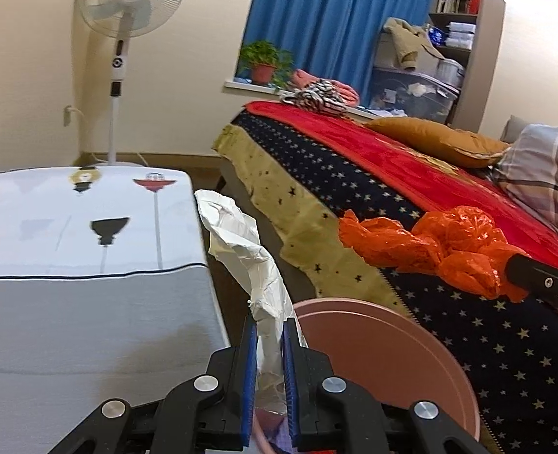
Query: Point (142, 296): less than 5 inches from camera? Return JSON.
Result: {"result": false}
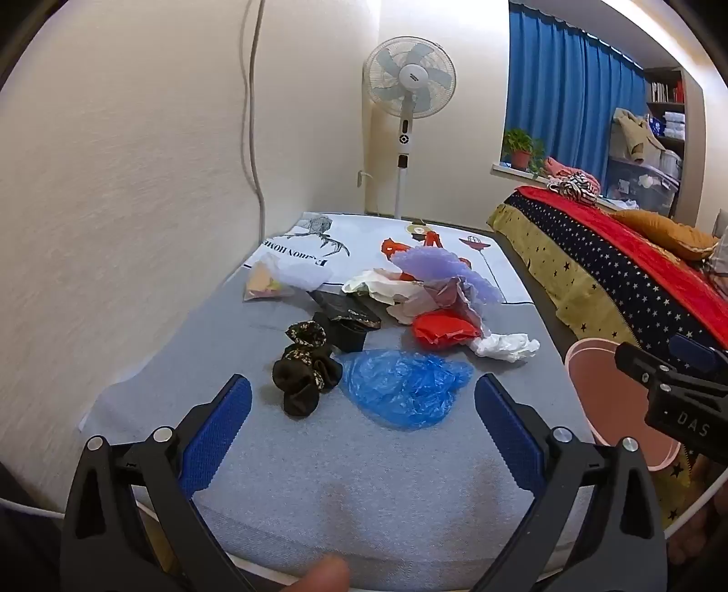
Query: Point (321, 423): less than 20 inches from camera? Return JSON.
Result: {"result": true}
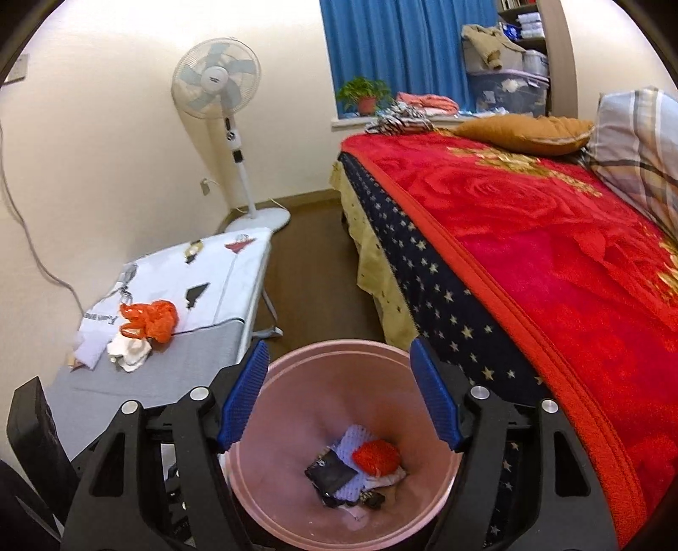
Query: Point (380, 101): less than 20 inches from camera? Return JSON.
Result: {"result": false}
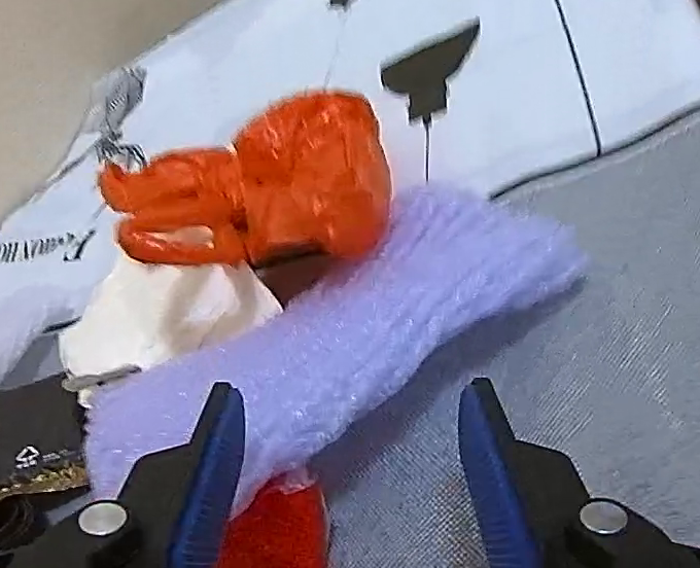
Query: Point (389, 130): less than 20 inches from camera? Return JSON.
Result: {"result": true}
